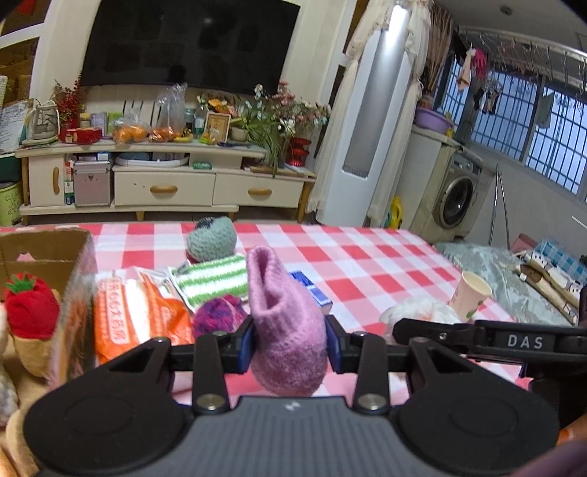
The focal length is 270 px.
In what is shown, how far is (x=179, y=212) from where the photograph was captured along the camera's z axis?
4.349 ft

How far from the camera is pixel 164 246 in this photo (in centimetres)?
40.5

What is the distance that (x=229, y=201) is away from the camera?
1.370 m

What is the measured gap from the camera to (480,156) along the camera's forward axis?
2180mm

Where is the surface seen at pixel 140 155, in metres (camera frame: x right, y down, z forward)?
(-0.726, -0.491, 1.100)

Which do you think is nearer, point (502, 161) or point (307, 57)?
point (307, 57)

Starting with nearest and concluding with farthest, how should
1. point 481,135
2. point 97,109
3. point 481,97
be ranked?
point 97,109 → point 481,97 → point 481,135

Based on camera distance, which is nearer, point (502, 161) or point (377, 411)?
point (377, 411)

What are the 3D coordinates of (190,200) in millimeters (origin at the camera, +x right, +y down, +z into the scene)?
(-503, -284, 1272)

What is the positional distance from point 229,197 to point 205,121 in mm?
428

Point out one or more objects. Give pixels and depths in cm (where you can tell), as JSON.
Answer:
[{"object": "green-striped knit", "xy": [211, 279], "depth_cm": 33.4}, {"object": "cardboard box", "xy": [47, 249]}, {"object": "small blue box", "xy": [312, 291]}, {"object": "red strawberry plush", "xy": [31, 308]}, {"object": "orange packet", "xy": [135, 315], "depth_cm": 19.5}, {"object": "pink knitted sock", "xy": [284, 323], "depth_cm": 11.6}]

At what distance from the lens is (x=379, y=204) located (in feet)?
5.170

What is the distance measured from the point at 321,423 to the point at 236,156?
1.410 m

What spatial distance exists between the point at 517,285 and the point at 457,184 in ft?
3.667

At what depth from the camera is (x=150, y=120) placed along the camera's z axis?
1.200 m

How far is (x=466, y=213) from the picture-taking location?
6.178 ft

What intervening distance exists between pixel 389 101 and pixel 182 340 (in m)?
1.562

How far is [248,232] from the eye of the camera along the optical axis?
514 millimetres
